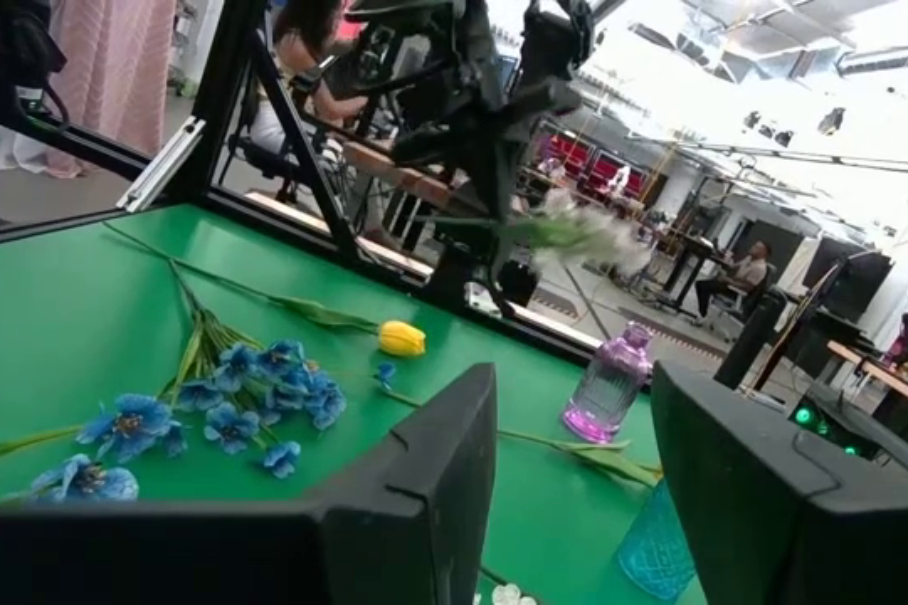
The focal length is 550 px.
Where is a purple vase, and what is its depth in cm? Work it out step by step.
Pixel: (619, 370)
Edge pixels: (588, 369), (636, 396)
Span in pixels = √((636 - 588)² + (396 - 369)²) = 55 px
Actual span ≈ 5.8 cm
Distance from the camera = focal length · actual span / span in pixels = 550 · 5.8 / 55 = 58.0 cm
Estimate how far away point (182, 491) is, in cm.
30.0
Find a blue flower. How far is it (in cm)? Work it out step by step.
Pixel: (231, 429)
Edge pixels: (208, 411), (249, 438)
Span in pixels = √((249 - 208)² + (438 - 411)²) = 49 px
Actual span ≈ 3.0 cm
Distance from the camera = focal length · actual span / span in pixels = 550 · 3.0 / 49 = 33.7 cm
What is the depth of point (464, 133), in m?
0.480
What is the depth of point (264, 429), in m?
0.369
